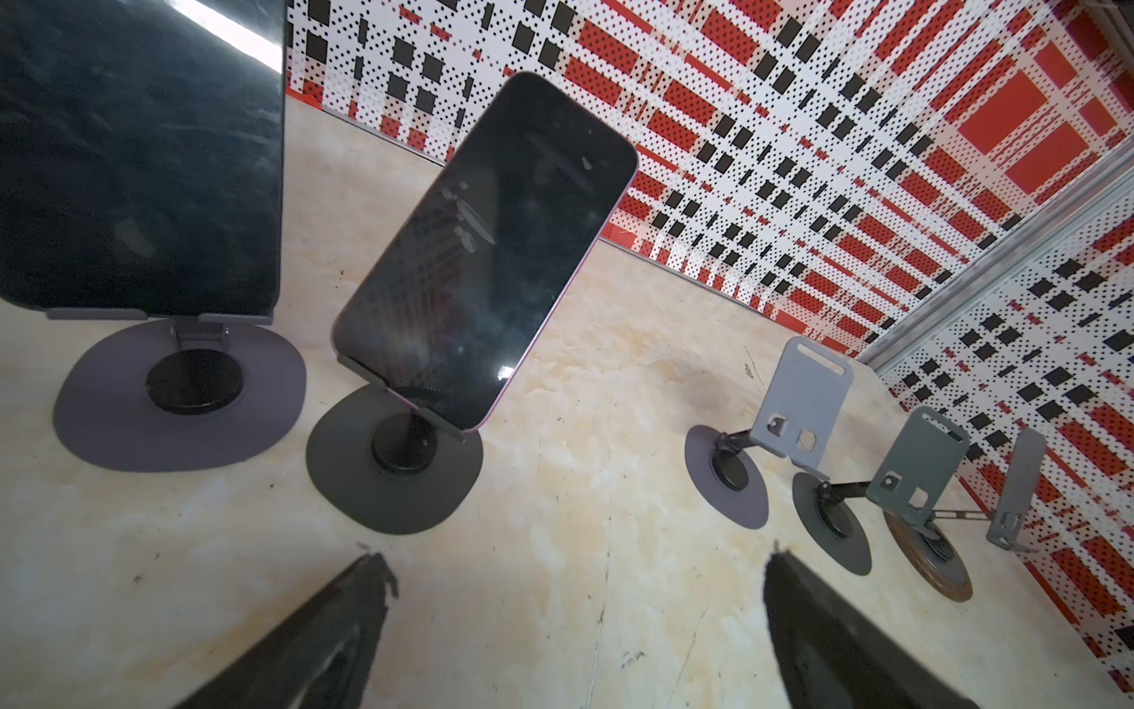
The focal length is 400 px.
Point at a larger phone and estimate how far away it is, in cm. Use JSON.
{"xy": [439, 323], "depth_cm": 16.7}
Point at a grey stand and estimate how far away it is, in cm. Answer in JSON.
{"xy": [112, 426], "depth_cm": 16.4}
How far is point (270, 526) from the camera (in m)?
0.168
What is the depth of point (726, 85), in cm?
47.1
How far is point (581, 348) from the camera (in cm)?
35.0
